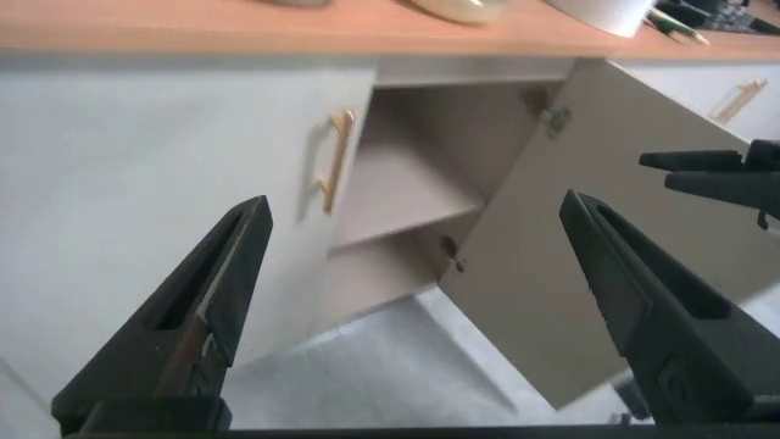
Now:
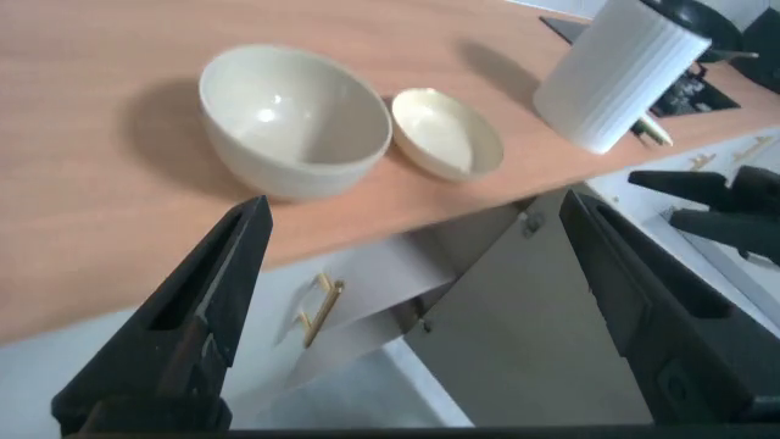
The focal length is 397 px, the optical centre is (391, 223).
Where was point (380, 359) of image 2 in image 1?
[415, 309]
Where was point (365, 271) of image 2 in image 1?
[390, 193]
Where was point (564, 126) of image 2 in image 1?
[580, 13]
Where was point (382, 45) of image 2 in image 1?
out of view
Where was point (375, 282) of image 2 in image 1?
[401, 203]
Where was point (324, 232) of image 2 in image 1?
[324, 17]
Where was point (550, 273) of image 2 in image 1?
[578, 174]
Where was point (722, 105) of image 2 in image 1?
[769, 31]
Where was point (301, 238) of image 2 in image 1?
[302, 15]
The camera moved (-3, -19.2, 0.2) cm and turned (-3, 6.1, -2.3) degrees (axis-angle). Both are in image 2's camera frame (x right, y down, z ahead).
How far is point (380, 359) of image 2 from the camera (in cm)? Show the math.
Match in image 1: (415, 309)
Lens distortion: small
Corrected for the turn = (415, 309) rotated by (3, -6.1, 2.3) degrees = (370, 287)
Shift in y = 287 - 359 = -72 px
Pixels from centre = 287 - 223 = 64 px
Depth = (focal length * move down - pixels from centre * move ahead) / shift = (397 * (-19.2) - 64 * 0.2) / (-72) = (-7622.4 - 12.8) / (-72) = -7635.2 / (-72) = 106.0 cm
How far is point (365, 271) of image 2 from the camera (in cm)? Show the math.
Match in image 1: (390, 193)
Lens distortion: small
Corrected for the turn = (390, 193) rotated by (3, -6.1, 2.3) degrees = (349, 171)
Shift in y = 171 - 271 = -100 px
Pixels from centre = 171 - 223 = -52 px
Depth = (focal length * move down - pixels from centre * move ahead) / shift = (397 * (-19.2) - (-52) * 0.2) / (-100) = (-7622.4 - (-10.4)) / (-100) = -7612 / (-100) = 76.1 cm
